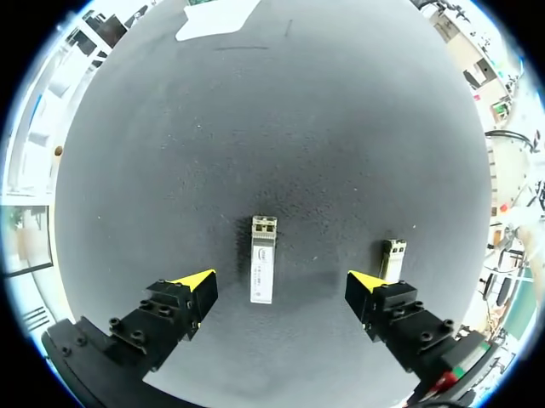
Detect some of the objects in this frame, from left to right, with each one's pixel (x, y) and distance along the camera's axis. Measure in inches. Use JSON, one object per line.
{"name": "silver SFP transceiver module", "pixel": [264, 229], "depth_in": 4.1}
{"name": "silver SFP transceiver module", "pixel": [393, 250], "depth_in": 4.2}

